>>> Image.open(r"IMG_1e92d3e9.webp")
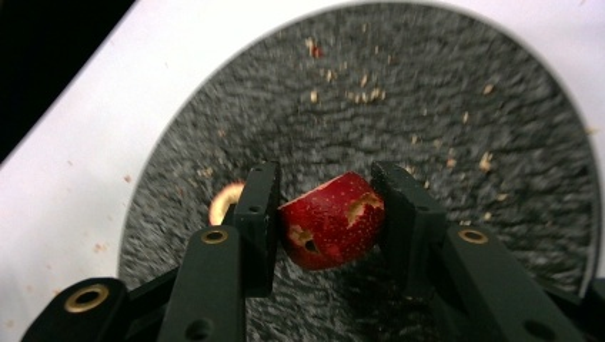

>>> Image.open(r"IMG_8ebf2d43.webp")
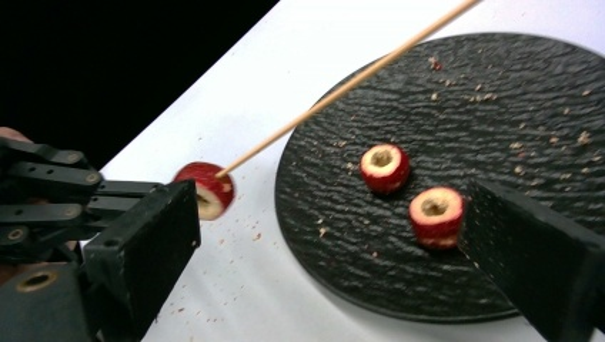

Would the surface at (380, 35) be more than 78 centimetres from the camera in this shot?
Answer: No
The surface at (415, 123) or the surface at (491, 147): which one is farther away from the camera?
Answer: The surface at (415, 123)
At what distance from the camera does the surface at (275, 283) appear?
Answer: 20.9 centimetres
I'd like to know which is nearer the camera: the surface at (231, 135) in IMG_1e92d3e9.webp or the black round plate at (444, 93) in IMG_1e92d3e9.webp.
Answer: The black round plate at (444, 93) in IMG_1e92d3e9.webp
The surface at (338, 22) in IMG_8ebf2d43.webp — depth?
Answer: 38.7 centimetres
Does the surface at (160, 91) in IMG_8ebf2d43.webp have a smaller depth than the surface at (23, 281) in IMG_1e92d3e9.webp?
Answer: No
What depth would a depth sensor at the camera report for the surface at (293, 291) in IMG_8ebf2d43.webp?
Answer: 19.9 centimetres
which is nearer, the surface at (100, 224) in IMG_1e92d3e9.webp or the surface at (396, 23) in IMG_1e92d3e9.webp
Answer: The surface at (396, 23) in IMG_1e92d3e9.webp
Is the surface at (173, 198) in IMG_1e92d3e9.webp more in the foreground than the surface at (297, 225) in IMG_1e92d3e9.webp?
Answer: No
